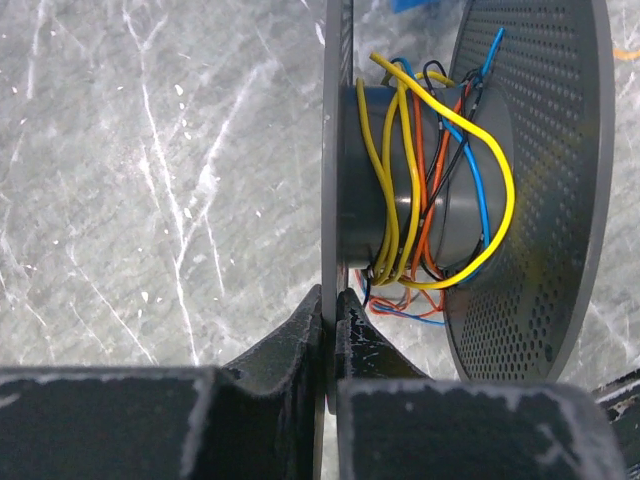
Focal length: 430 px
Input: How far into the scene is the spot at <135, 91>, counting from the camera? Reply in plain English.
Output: The spot at <135, 91> appears at a camera distance of 29.9 cm.
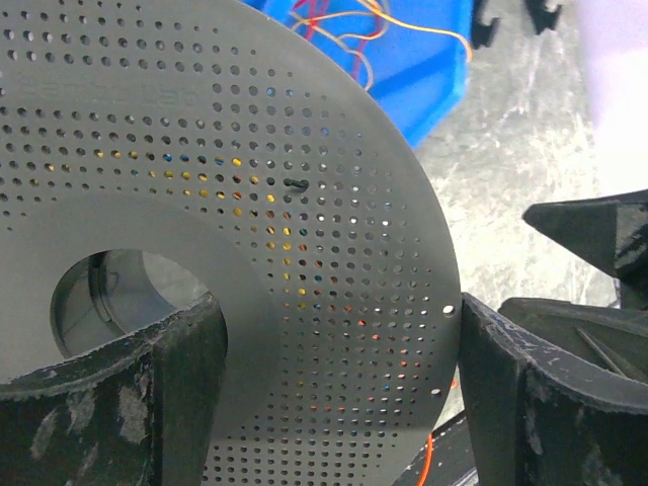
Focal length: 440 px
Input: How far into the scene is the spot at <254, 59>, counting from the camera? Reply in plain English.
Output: The spot at <254, 59> appears at a camera distance of 11.0 cm.
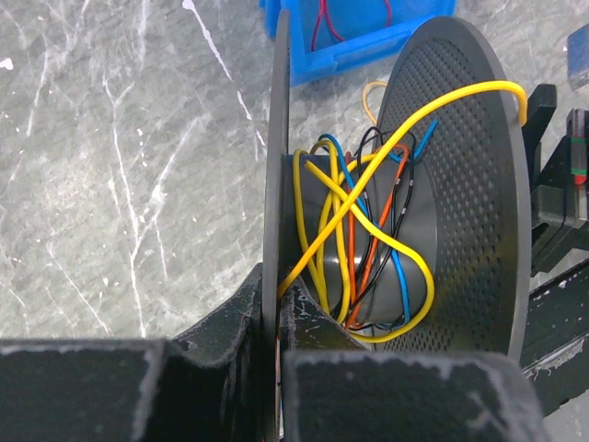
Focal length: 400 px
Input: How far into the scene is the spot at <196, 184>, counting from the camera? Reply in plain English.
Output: The spot at <196, 184> appears at a camera distance of 38.3 cm.
